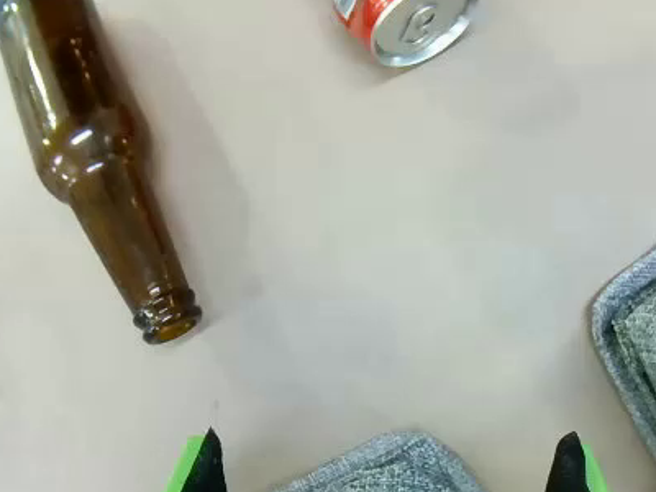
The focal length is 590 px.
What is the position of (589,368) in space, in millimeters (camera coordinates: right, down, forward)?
(98, 44, 204)

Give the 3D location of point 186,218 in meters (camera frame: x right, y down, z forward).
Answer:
(-0.058, -0.012, 0.236)

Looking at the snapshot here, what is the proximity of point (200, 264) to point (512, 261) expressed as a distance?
0.396 ft

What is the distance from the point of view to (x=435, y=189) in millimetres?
222

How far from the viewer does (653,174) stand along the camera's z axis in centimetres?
21.1

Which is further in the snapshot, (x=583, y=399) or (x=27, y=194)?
(x=27, y=194)

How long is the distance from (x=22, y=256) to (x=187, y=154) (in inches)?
3.71

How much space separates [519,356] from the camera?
208 millimetres

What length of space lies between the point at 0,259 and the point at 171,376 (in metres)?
0.109

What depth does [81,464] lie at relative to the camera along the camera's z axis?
0.742ft

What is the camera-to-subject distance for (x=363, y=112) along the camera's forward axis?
23.2 centimetres

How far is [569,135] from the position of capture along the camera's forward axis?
8.54 inches

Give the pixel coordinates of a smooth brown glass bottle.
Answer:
(100, 153)

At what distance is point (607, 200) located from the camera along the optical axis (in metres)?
0.212

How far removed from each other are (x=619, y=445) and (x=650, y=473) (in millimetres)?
17

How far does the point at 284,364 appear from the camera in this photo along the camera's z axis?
0.220 metres
